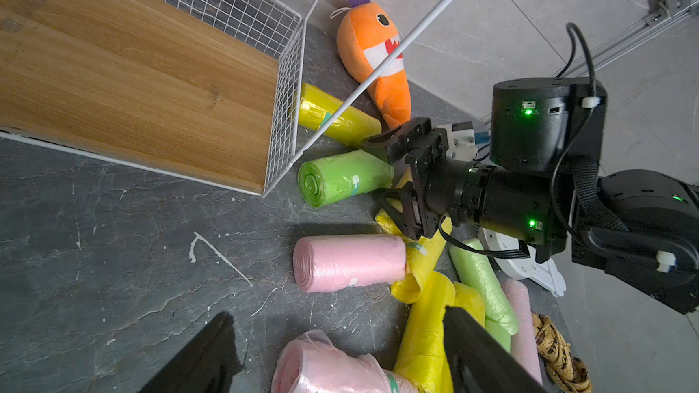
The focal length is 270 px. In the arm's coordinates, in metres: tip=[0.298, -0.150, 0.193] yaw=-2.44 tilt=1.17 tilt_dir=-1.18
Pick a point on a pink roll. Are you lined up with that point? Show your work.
Pink roll: pixel (348, 263)
Where the gripper would land if lowered vertically: (212, 354)
Offset right in the image ≈ 0.102 m
Offset up in the image ≈ 0.072 m
Image right, in the arm's axes = (cos(yaw), sin(yaw)) = (cos(-2.44), sin(-2.44)) = (-0.764, -0.645)
Image up, in the arm's axes = (-sin(yaw), cos(yaw)) = (0.645, -0.764)
Move = offset right × image right + offset up × image up = 0.102 × (-0.764, -0.645) + 0.072 × (0.645, -0.764) = (-0.031, -0.121) m
Target = tip + move = (0.298, -0.150) + (-0.031, -0.121) = (0.267, -0.271) m
Distance to move = √((-0.031)² + (-0.121)²) = 0.125 m
Lined up (within 0.02 m)? 0.125 ≥ 0.02, so no
